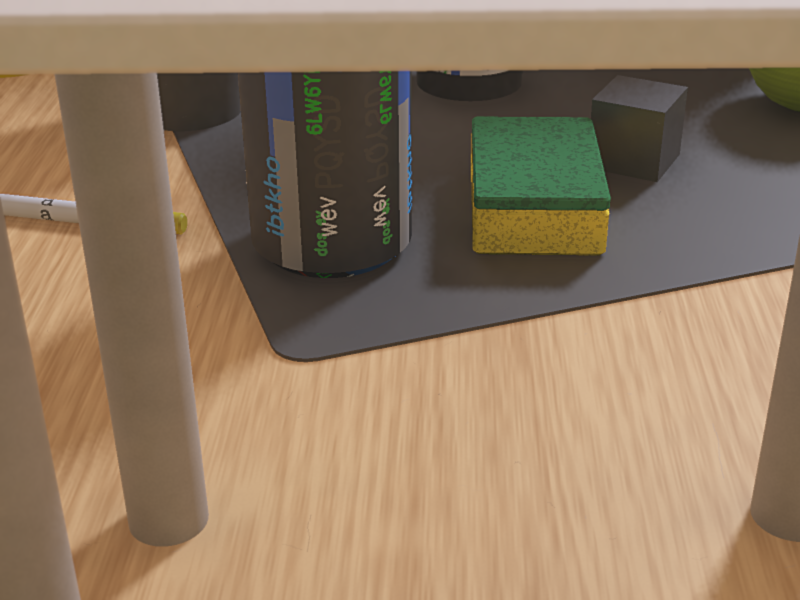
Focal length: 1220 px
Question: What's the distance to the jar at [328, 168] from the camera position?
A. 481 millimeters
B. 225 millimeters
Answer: A.

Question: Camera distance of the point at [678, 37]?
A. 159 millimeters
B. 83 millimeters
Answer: A.

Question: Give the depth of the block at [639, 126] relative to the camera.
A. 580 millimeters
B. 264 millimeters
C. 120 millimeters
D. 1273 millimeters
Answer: A.

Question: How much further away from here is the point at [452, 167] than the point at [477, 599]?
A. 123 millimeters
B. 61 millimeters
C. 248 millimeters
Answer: C.

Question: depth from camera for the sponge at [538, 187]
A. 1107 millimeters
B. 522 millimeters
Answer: B.

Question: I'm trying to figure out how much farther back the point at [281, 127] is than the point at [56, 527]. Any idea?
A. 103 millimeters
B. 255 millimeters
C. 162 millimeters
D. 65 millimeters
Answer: B.

